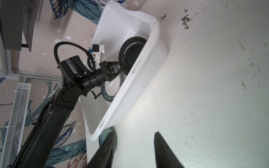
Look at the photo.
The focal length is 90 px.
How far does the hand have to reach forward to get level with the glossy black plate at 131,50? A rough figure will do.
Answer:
The glossy black plate at 131,50: 36 centimeters.
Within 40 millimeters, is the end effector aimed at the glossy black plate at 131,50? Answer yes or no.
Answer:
Yes
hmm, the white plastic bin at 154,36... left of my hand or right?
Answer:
Right, that's it.
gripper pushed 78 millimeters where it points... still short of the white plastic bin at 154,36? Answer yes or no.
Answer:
Yes
